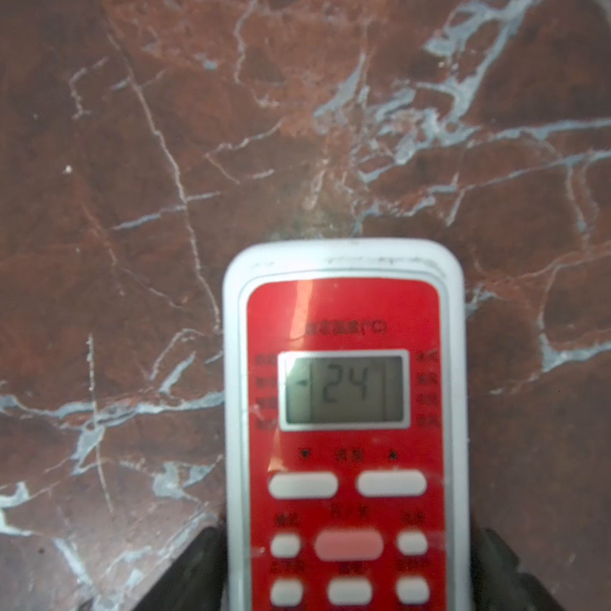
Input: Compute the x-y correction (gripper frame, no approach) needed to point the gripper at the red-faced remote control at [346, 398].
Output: right 0.1 inches; up 1.5 inches
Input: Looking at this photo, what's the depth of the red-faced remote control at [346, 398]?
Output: 3.2 inches
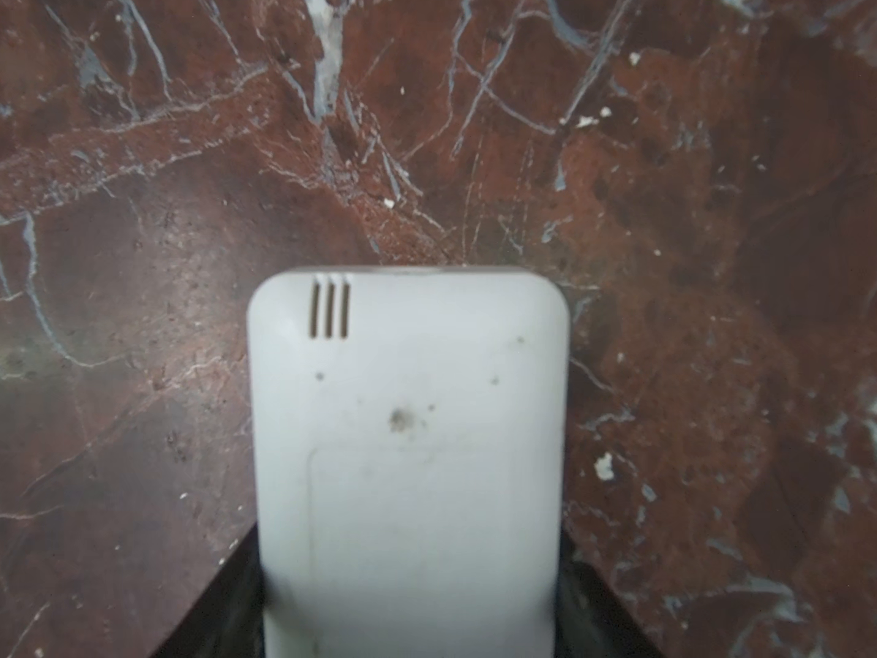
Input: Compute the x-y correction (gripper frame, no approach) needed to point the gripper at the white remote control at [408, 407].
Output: right 0.1 inches; up 1.7 inches
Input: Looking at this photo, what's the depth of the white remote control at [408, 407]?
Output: 2.6 inches
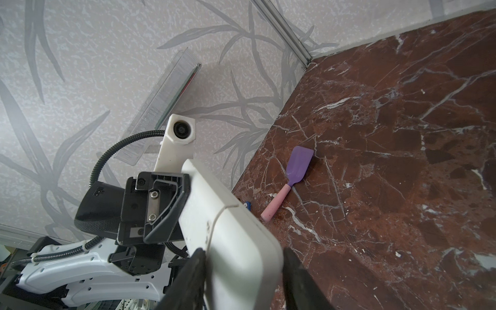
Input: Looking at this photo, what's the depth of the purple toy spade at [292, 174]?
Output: 17.7 inches
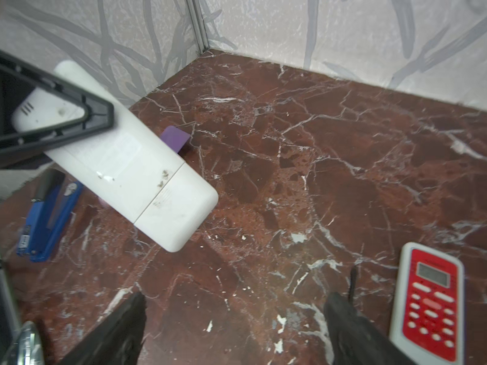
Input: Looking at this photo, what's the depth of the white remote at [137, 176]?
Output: 5.4 inches
